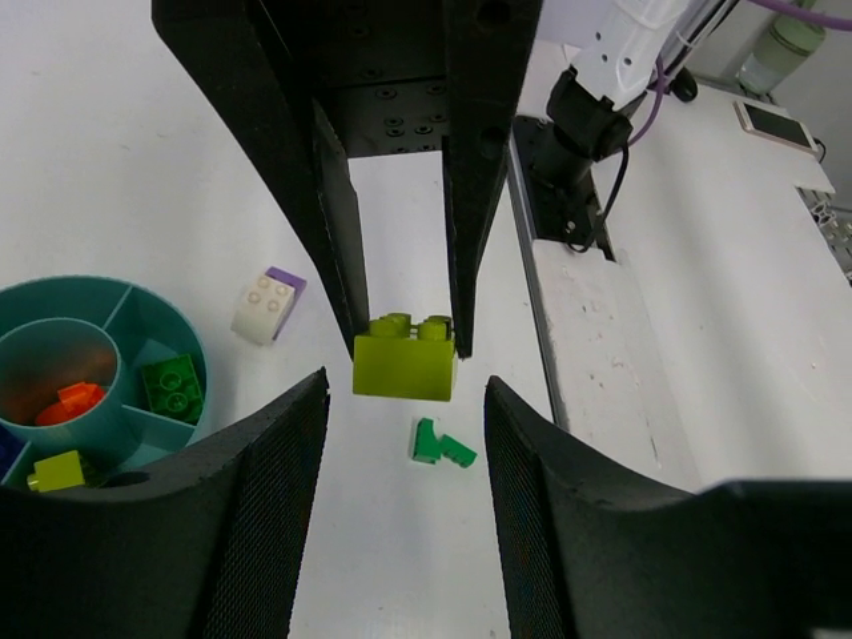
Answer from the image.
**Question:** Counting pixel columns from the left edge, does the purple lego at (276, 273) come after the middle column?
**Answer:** no

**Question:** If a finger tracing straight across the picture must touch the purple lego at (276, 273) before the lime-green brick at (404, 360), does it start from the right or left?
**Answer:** left

